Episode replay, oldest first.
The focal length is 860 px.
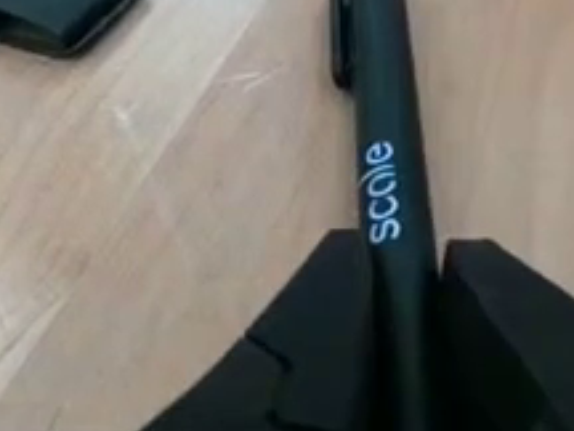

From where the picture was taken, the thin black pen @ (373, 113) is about 123 mm away.
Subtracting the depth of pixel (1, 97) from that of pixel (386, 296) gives -46 mm.
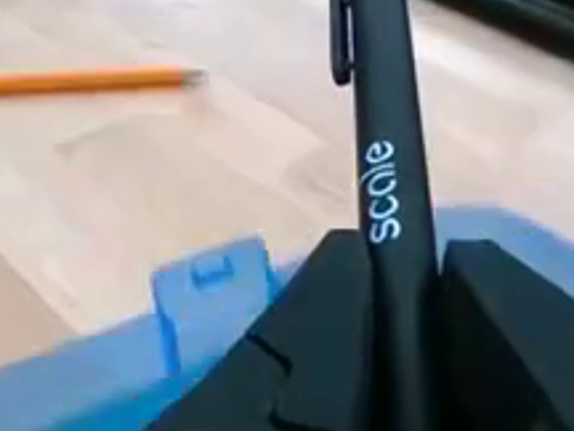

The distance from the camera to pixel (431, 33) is 461 mm.
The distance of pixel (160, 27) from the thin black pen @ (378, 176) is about 343 mm.
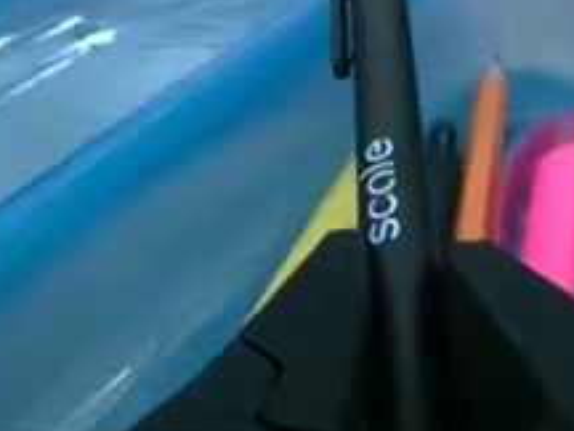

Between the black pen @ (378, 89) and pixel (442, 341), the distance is 42 mm.
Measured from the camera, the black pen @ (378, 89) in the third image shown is 124 mm away.
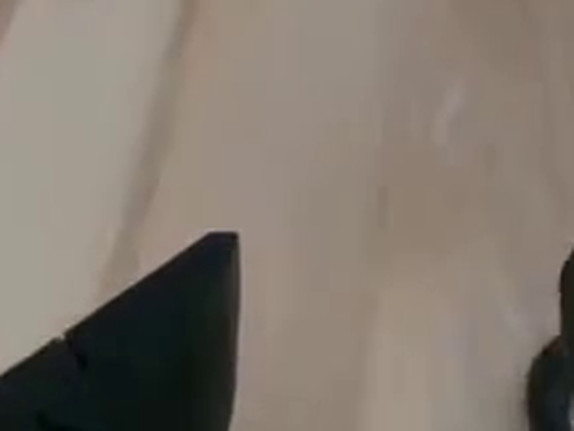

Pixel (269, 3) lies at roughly 211 mm from the camera.
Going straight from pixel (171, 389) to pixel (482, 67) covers 141 mm.
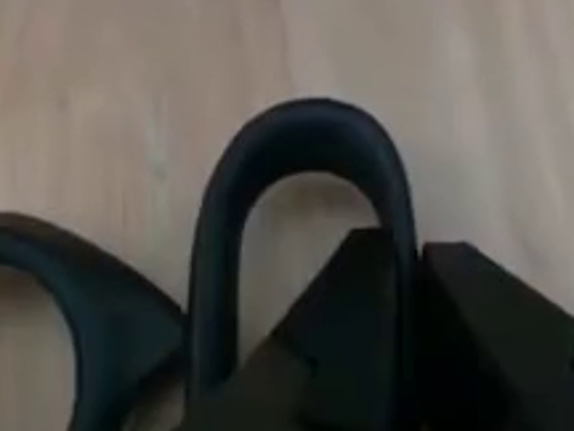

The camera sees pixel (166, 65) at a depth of 104 mm.
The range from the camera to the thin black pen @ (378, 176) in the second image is 113 mm.
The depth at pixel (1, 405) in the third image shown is 152 mm.
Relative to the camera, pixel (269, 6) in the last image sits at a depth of 104 mm.
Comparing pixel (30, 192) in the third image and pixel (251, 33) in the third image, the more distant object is pixel (251, 33) in the third image.
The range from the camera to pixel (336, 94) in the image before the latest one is 195 mm.
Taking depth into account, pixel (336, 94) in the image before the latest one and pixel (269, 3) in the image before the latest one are 34 mm apart.
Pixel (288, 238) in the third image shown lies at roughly 170 mm from the camera.
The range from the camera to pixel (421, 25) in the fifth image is 101 mm.
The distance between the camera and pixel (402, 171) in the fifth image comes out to 94 mm.
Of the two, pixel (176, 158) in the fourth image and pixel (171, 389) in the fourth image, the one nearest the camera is pixel (171, 389) in the fourth image.
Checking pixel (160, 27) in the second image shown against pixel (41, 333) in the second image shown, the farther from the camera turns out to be pixel (160, 27) in the second image shown.
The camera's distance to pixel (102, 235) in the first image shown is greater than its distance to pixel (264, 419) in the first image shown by 61 mm.
